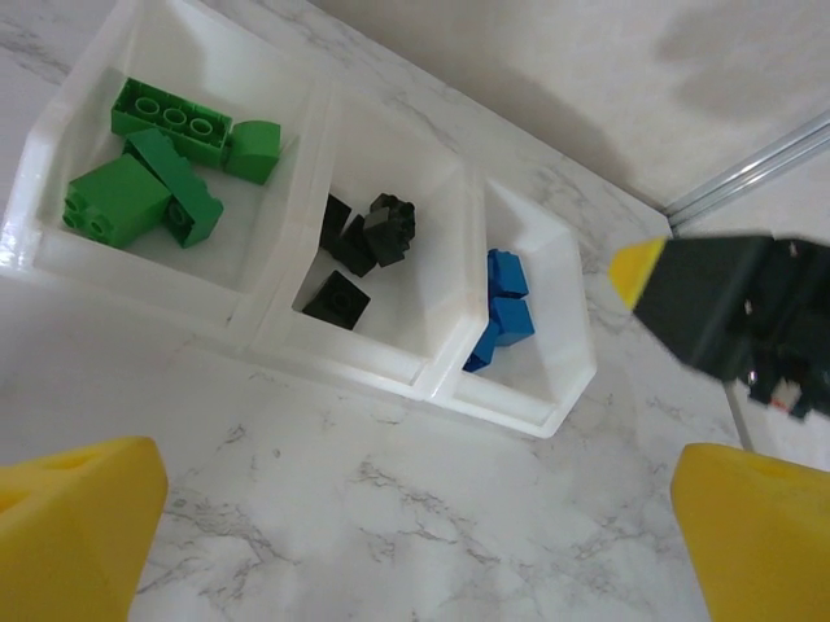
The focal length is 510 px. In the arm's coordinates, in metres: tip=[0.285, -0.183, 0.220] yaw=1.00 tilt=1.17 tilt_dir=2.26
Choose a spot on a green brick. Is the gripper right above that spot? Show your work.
Green brick: at (113, 204)
Spot straight below the gripper: (159, 551)
Error right in the image ≈ -0.073 m
Error up in the image ≈ 0.158 m
Image right, in the arm's axes = (cos(yaw), sin(yaw)) = (cos(1.00), sin(1.00)) = (0.540, 0.841)
Image up, in the arm's axes = (-sin(yaw), cos(yaw)) = (-0.841, 0.540)
Move = error right · image right + error up · image up = -0.073 · (0.540, 0.841) + 0.158 · (-0.841, 0.540) = (-0.172, 0.024) m
Target = tip + move = (0.285, -0.183) + (-0.172, 0.024) = (0.113, -0.159) m
Distance to move = √((-0.172)² + 0.024²) = 0.174 m
Lined up (within 0.02 m)? 0.174 ≥ 0.02, so no
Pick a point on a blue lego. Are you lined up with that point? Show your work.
Blue lego: at (506, 275)
Spot straight below the gripper: (159, 551)
Error right in the image ≈ 0.214 m
Error up in the image ≈ 0.230 m
Image right, in the arm's axes = (cos(yaw), sin(yaw)) = (cos(1.00), sin(1.00)) = (0.540, 0.841)
Image up, in the arm's axes = (-sin(yaw), cos(yaw)) = (-0.841, 0.540)
Move = error right · image right + error up · image up = 0.214 · (0.540, 0.841) + 0.230 · (-0.841, 0.540) = (-0.078, 0.304) m
Target = tip + move = (0.285, -0.183) + (-0.078, 0.304) = (0.207, 0.121) m
Distance to move = √((-0.078)² + 0.304²) = 0.314 m
Lined up (within 0.02 m)? 0.314 ≥ 0.02, so no
